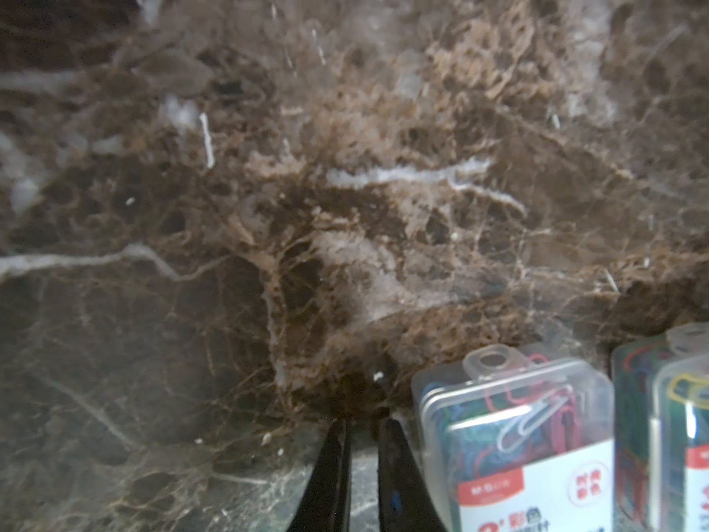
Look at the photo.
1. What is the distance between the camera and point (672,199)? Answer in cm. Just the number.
9.3
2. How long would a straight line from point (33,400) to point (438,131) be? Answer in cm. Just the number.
13.6
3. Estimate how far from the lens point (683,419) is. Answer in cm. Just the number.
8.0
